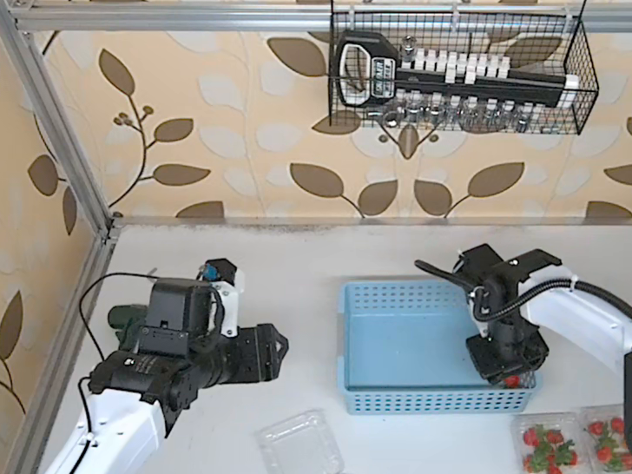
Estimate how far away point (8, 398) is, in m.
0.989
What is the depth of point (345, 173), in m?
1.194
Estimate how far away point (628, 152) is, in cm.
114.5
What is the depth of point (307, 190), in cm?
122.8
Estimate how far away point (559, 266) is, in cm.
73.4
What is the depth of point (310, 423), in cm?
95.3
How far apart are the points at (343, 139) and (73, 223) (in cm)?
53.7
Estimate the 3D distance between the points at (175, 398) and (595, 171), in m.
0.908
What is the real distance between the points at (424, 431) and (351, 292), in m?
0.252
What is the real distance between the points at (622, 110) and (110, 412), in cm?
92.8
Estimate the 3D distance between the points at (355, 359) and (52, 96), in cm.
66.3
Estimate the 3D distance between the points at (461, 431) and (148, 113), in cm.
74.2
